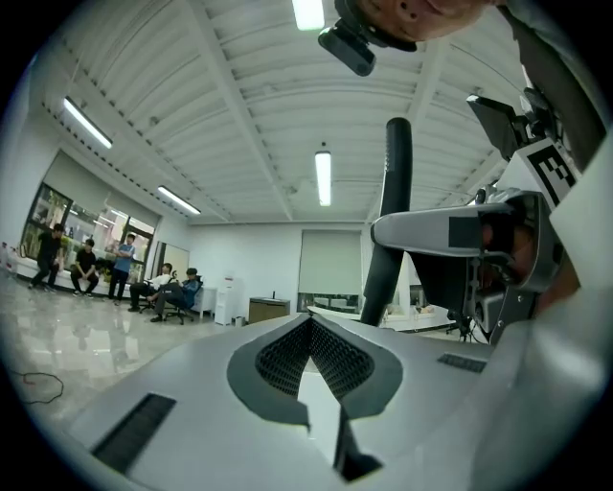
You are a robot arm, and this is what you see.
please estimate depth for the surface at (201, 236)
Roughly 383.3 cm.
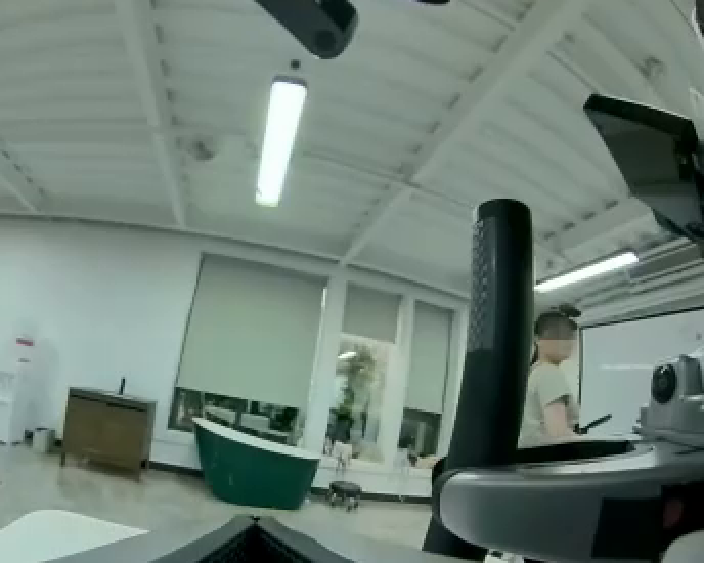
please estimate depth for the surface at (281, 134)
Roughly 187.8 cm.
